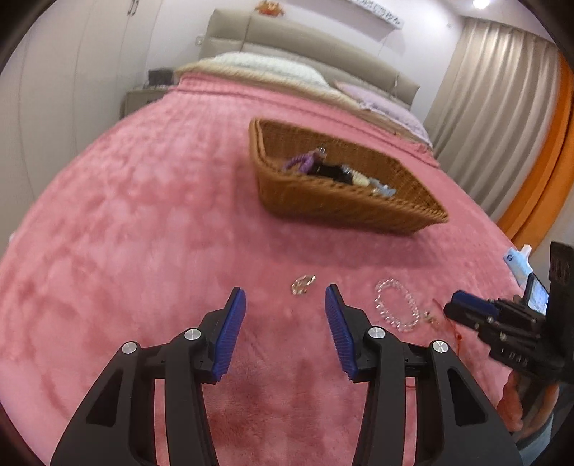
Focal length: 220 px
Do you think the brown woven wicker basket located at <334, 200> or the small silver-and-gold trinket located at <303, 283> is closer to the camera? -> The small silver-and-gold trinket.
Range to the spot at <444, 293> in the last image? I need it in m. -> ~0.226 metres.
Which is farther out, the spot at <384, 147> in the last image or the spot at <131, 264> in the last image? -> The spot at <384, 147> in the last image.
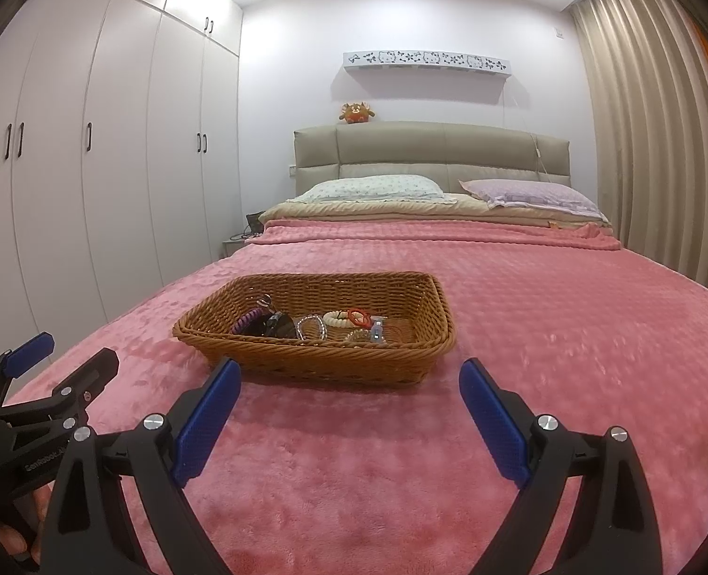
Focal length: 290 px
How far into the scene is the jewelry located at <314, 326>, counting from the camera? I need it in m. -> ~0.348 metres.
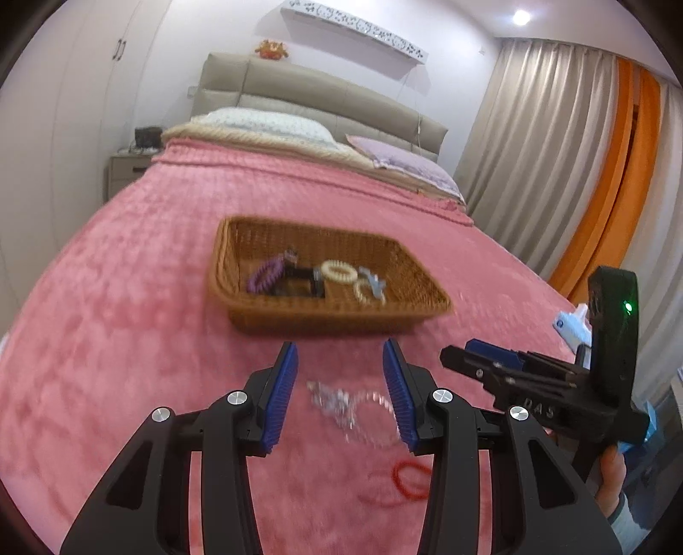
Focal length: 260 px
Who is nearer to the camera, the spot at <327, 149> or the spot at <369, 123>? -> The spot at <327, 149>.
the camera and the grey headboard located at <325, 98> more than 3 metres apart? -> No.
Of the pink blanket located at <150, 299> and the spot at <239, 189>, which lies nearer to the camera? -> The pink blanket located at <150, 299>.
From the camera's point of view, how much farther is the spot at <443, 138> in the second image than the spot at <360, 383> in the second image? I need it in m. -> ~1.274 metres.
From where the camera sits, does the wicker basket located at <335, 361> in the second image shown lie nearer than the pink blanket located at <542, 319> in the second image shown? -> Yes.
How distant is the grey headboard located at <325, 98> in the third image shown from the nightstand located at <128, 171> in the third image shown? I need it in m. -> ~1.328 metres.
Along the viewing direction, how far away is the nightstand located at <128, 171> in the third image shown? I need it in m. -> ~1.082 metres.
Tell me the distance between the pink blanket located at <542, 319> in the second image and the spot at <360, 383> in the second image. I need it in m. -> ~0.294 metres.
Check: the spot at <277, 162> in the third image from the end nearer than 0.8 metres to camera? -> Yes.
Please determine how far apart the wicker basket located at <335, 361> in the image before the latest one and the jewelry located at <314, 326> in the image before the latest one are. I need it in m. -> ~0.113 metres.
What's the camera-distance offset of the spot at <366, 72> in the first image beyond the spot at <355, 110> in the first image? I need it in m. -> ~0.286 metres.
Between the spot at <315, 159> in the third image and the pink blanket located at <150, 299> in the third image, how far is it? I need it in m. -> ~1.050 metres.
